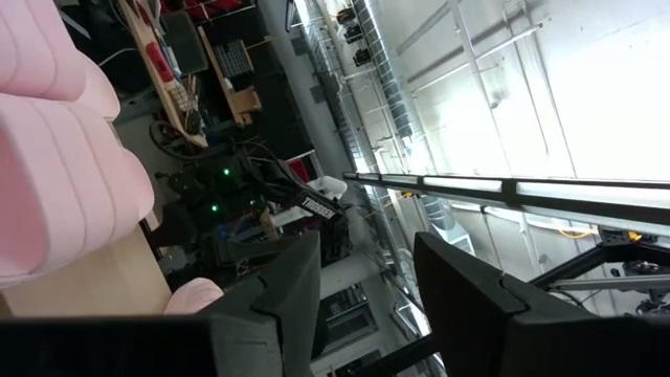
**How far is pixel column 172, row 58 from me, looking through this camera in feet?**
7.3

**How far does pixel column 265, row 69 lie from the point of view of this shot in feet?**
15.3

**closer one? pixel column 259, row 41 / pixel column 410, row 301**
pixel column 259, row 41

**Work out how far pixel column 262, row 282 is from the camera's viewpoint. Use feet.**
0.2

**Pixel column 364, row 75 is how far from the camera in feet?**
15.3

